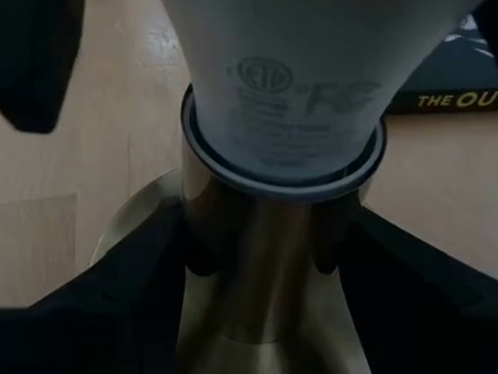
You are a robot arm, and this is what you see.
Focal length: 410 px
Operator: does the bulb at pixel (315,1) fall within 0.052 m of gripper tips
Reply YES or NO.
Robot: NO
